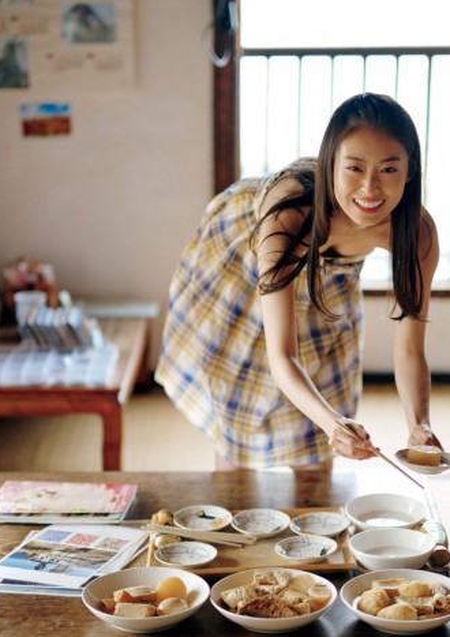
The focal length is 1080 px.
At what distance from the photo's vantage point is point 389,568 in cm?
180

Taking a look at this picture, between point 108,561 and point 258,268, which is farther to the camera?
point 258,268

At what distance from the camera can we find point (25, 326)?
3.59 meters

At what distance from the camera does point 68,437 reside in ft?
12.4

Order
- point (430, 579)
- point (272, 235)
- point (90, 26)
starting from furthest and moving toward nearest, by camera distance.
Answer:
1. point (90, 26)
2. point (272, 235)
3. point (430, 579)

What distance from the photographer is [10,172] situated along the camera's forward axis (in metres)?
4.20

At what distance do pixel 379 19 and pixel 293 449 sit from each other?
236cm

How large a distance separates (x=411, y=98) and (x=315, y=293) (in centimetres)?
241

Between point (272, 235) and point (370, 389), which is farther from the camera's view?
point (370, 389)

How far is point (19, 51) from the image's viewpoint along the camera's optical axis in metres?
4.07

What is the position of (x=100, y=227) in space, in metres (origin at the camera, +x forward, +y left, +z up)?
(4.25, 0.49, 0.36)

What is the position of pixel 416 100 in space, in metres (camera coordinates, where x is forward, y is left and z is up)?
(4.35, -0.77, 0.88)

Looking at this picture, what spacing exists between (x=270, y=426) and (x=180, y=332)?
0.32 m

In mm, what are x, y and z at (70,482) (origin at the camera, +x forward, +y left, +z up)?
(2239, 320, -338)

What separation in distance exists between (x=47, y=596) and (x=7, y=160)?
8.85 ft

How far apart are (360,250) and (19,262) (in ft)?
6.88

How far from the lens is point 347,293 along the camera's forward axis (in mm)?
2387

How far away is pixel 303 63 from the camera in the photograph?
4.18m

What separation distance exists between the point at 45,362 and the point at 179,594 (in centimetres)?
183

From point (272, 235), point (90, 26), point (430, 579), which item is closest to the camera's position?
point (430, 579)

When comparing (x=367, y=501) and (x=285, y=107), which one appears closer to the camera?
(x=367, y=501)

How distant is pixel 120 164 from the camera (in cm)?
418

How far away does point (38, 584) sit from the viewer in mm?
1798
